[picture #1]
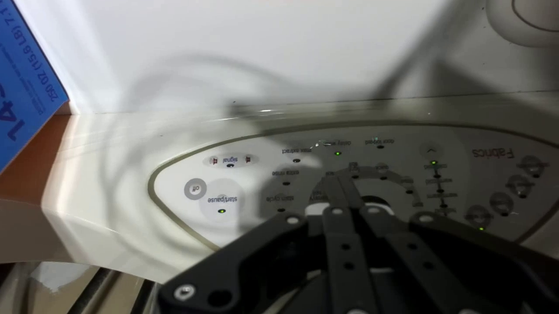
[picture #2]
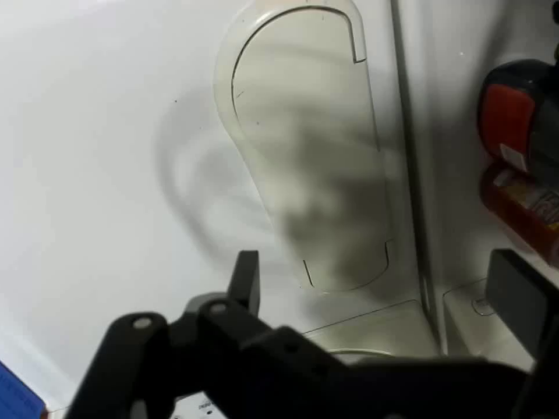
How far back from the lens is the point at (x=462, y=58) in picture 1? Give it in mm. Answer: 271
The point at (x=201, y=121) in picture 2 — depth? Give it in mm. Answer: 379
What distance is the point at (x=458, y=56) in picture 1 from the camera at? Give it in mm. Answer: 269
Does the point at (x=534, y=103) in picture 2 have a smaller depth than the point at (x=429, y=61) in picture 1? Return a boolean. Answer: False
